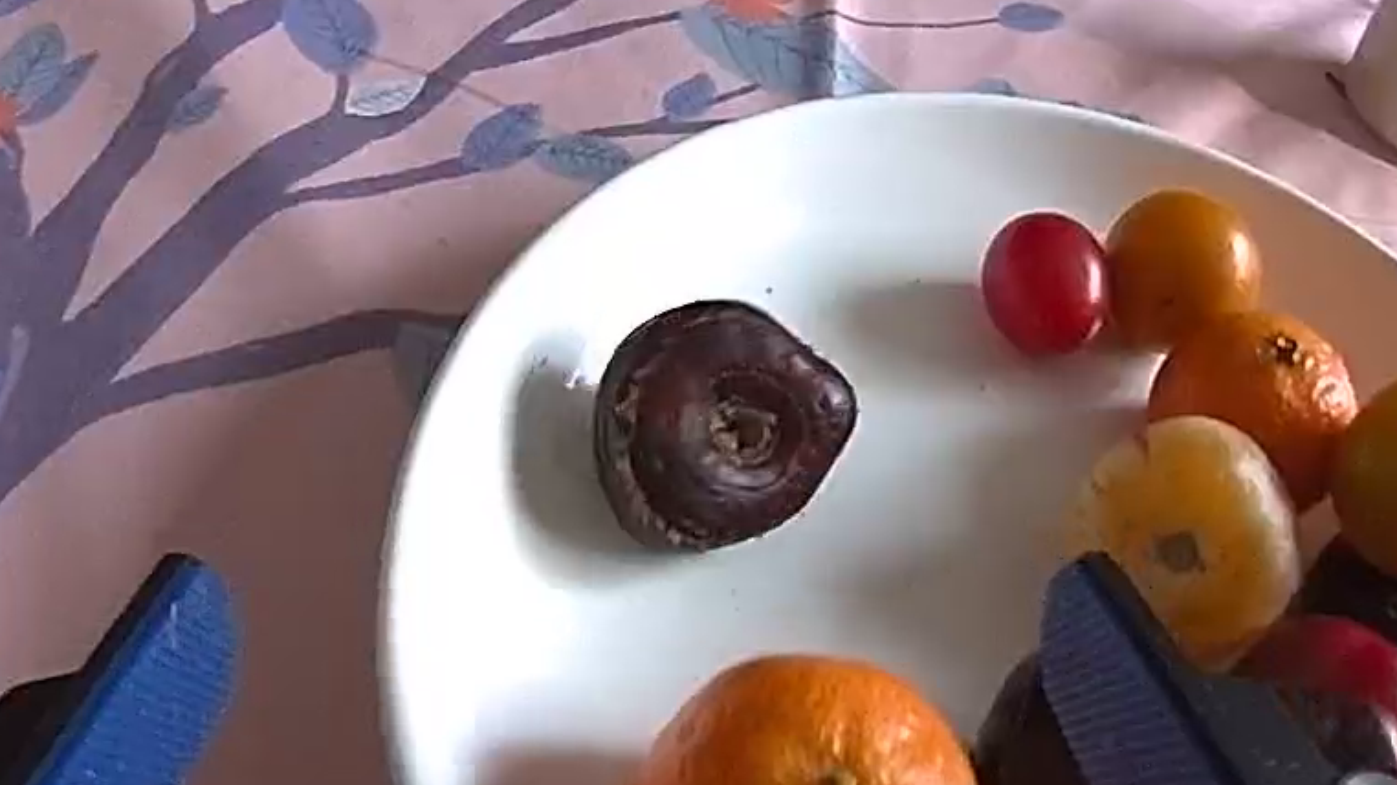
To fit around the dark brown fruit at column 717, row 424, the fingers should spread 4.1 centimeters.
The photo places the orange at column 1185, row 259 at a depth of 21.8 centimeters.
The dark brown fruit at column 717, row 424 sits 18.8 centimeters from the camera.
